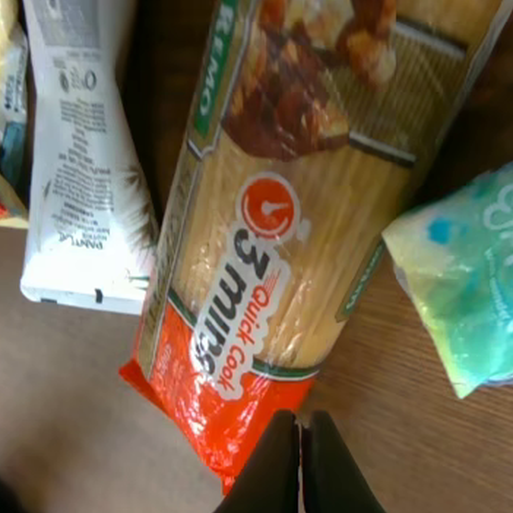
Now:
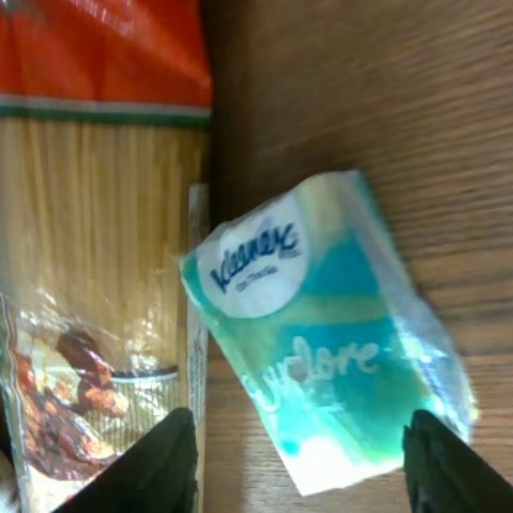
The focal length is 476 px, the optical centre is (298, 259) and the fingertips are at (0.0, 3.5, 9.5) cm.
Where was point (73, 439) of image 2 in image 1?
[303, 102]
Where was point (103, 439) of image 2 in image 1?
[342, 107]
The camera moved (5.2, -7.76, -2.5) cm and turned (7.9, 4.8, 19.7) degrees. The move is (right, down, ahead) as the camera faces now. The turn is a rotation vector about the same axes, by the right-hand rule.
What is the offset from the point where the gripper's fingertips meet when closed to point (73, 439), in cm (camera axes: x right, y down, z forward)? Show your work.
Match in image 1: (303, 102)
Lens distortion: small
Corrected for the turn = (303, 102) rotated by (-7.9, -4.8, -19.7) degrees = (223, 184)
Shift in y = 184 - 439 = -255 px
Pixels from centre = 184 - 259 = -75 px
Depth = (focal length * move down - pixels from centre * move ahead) / shift = (476 * (-7.76) - (-75) * (-2.5)) / (-255) = (-3693.76 - 187.5) / (-255) = -3881.26 / (-255) = 15.2 cm
Right of the camera = (x - centre x) * depth / focal length = (73 - 298) * 15.2 / 476 = -7.2 cm
Down from the camera = (y - centre y) * depth / focal length = (439 - 259) * 15.2 / 476 = 5.7 cm
Offset = (right, down, depth) - fingertips = (-7.2, 5.7, 15.2) - (0.0, 3.5, 9.5) = (-7.2, 2.2, 5.7) cm
Between the fingers? no
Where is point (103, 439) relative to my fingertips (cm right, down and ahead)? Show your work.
Match in image 1: (342, 107)
Lens distortion: small
Corrected for the turn = (342, 107) rotated by (-7.9, -4.8, -19.7) degrees = (261, 177)
Shift in y = 177 - 439 = -262 px
Pixels from centre = 177 - 259 = -82 px
Depth = (focal length * move down - pixels from centre * move ahead) / shift = (476 * (-7.76) - (-82) * (-2.5)) / (-262) = (-3693.76 - 205) / (-262) = -3898.76 / (-262) = 14.9 cm
Right of the camera = (x - centre x) * depth / focal length = (103 - 298) * 14.9 / 476 = -6.1 cm
Down from the camera = (y - centre y) * depth / focal length = (439 - 259) * 14.9 / 476 = 5.6 cm
Offset = (right, down, depth) - fingertips = (-6.1, 5.6, 14.9) - (0.0, 3.5, 9.5) = (-6.1, 2.1, 5.4) cm
Between the fingers? no
